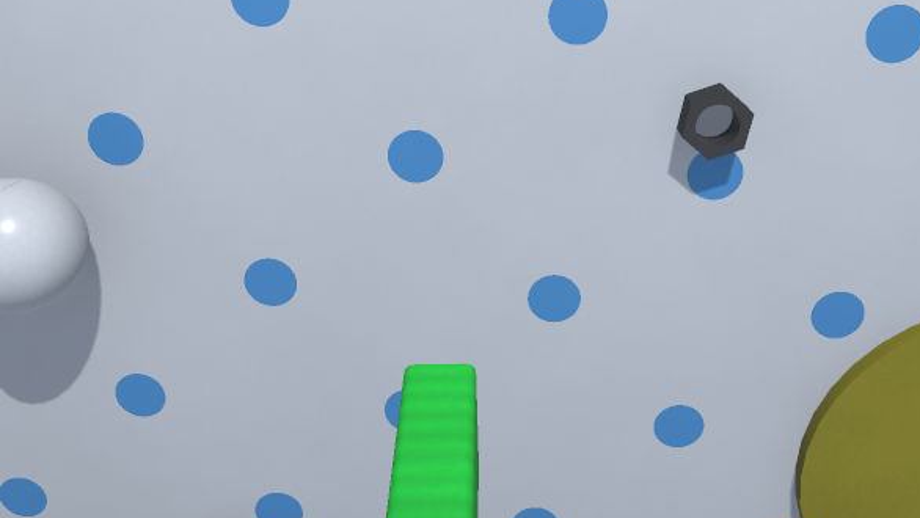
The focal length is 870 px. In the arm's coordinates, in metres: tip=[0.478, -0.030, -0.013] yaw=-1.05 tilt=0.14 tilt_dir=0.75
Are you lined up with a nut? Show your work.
Nut: pixel (726, 138)
Spot straight below the gripper: (665, 166)
Offset right in the picture: about 0.011 m
Offset up in the picture: about 0.007 m
Picture right, in the arm's axes = (cos(yaw), sin(yaw)) = (cos(-1.05), sin(-1.05)) = (0.498, -0.867)
Picture up, in the arm's axes = (-sin(yaw), cos(yaw)) = (0.867, 0.498)
Move = offset right * picture right + offset up * picture up = 0.011 * (0.498, -0.867) + 0.007 * (0.867, 0.498) = (0.012, -0.006) m
Target = tip + move = (0.478, -0.030) + (0.012, -0.006) = (0.490, -0.036) m
Distance to move = sqrt(0.012^2 + (-0.006)^2) = 0.013 m
Lined up (within 0.02 m)? 0.013 < 0.02, so yes
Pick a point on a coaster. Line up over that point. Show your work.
Coaster: pixel (912, 435)
Spot straight below the gripper: (665, 166)
Offset right in the picture: about 0.059 m
Offset up in the picture: about -0.064 m
Picture right, in the arm's axes = (cos(yaw), sin(yaw)) = (cos(-1.05), sin(-1.05)) = (0.498, -0.867)
Picture up, in the arm's axes = (-sin(yaw), cos(yaw)) = (0.867, 0.498)
Move = offset right * picture right + offset up * picture up = 0.059 * (0.498, -0.867) + (-0.064) * (0.867, 0.498) = (-0.026, -0.083) m
Target = tip + move = (0.478, -0.030) + (-0.026, -0.083) = (0.452, -0.113) m
Distance to move = sqrt((-0.026)^2 + (-0.083)^2) = 0.087 m
Lined up before the move (within 0.02 m)? 0.087 >= 0.02, so no
